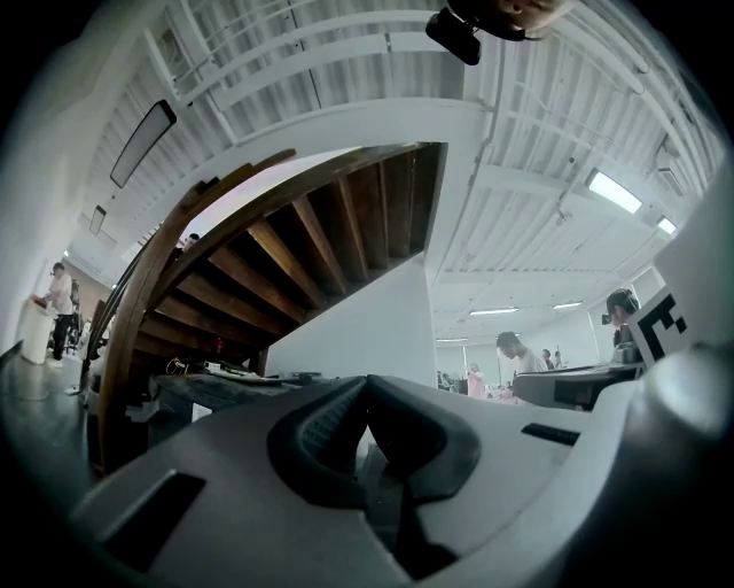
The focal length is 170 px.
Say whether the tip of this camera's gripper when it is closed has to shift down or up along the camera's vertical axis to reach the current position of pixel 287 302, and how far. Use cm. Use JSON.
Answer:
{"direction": "down", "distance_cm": 8.8}

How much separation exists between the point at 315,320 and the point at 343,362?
1.820 ft

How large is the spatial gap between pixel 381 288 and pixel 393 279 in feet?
0.637

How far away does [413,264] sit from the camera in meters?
2.140

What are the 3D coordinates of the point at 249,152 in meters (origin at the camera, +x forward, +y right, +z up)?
(0.928, -0.870, 0.989)

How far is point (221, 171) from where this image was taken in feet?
3.336

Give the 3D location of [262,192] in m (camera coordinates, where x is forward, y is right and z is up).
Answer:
(0.896, -0.657, 0.587)

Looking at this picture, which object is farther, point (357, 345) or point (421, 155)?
point (357, 345)

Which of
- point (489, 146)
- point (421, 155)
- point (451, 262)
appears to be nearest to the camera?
point (489, 146)

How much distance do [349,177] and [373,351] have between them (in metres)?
1.579

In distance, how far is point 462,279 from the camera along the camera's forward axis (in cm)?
274.1

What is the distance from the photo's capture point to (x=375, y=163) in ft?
3.210

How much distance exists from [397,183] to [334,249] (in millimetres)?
767

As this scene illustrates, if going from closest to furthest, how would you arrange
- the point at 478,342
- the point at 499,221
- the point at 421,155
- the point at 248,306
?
1. the point at 421,155
2. the point at 248,306
3. the point at 499,221
4. the point at 478,342

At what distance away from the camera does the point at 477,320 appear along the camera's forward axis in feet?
13.717

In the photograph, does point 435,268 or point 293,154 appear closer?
point 293,154

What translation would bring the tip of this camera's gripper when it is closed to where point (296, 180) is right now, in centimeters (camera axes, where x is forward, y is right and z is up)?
(77.4, -43.1, 67.8)

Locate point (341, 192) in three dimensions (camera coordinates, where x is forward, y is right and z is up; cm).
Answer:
(100.3, -17.3, 59.6)

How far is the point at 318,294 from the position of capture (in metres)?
1.751

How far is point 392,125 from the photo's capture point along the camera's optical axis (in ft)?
2.785

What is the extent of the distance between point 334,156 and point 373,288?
1.384 metres

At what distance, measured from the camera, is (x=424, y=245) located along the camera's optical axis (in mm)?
2080

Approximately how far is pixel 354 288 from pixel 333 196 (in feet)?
3.715

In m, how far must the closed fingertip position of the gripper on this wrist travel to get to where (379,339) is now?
1.755

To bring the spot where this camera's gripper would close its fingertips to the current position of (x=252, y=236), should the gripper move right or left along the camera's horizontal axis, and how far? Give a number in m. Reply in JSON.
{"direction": "left", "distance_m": 0.664}

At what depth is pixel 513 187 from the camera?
116.5cm

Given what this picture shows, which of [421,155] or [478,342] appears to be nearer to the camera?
[421,155]
